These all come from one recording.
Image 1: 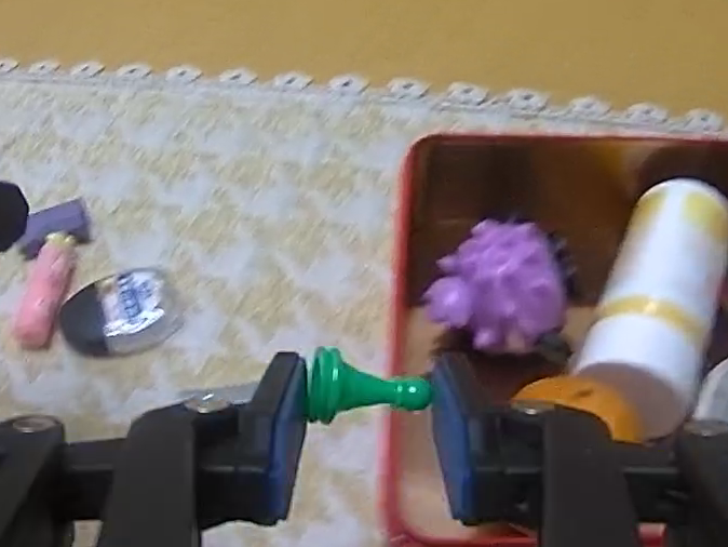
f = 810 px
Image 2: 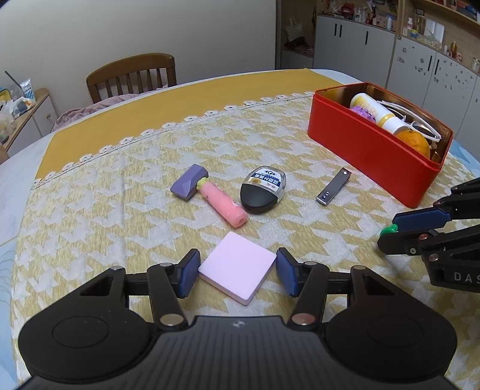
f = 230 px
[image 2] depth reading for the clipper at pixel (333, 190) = 21cm
